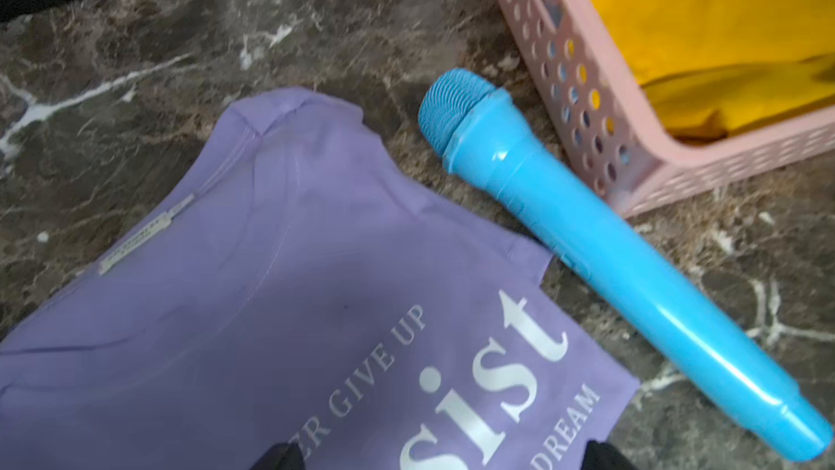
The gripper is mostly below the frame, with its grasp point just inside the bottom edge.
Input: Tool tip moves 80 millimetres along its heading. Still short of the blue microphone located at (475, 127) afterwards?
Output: Yep.
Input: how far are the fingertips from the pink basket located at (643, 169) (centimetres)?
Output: 13.0
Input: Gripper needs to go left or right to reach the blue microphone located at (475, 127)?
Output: right
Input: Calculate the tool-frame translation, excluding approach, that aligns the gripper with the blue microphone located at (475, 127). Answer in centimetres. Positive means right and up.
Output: (1.7, 5.2)
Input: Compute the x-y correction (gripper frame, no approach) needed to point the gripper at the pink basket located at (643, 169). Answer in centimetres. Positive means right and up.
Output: (8.3, 4.4)
